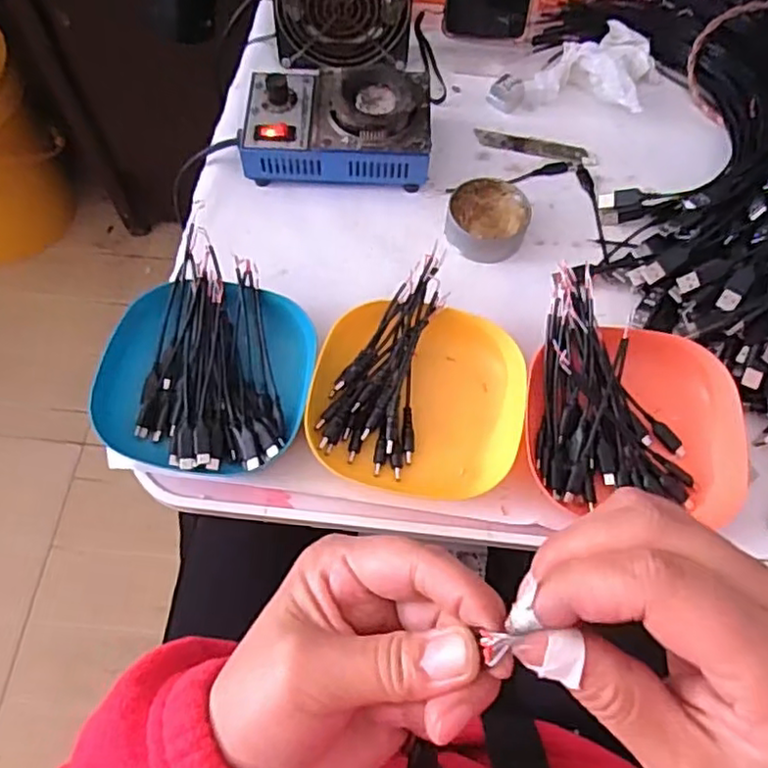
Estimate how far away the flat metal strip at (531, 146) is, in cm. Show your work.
Edges: (475, 135), (590, 157)
True size ≈ 10.3 cm
Size in the image = √((590 - 475)² + (157 - 135)²) = 117 px
Focal length ≈ 660 px
Depth = focal length · true size / size in the image = 660 · 10.3 / 117 = 58.1 cm
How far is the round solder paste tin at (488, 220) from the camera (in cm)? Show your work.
Edges: (445, 220), (530, 220)
True size ≈ 6.8 cm
Size in the image = 530 - 445 = 85 px
Depth = focal length · true size / size in the image = 660 · 6.8 / 85 = 52.8 cm
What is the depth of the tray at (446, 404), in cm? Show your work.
Edges: (306, 400), (526, 400)
True size ≈ 15.0 cm
Size in the image = 526 - 306 = 220 px
Depth = focal length · true size / size in the image = 660 · 15.0 / 220 = 45.0 cm
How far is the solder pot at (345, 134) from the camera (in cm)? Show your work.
Edges: (237, 136), (431, 142)
True size ≈ 16.1 cm
Size in the image = √((431 - 237)² + (142 - 136)²) = 194 px
Depth = focal length · true size / size in the image = 660 · 16.1 / 194 = 54.8 cm
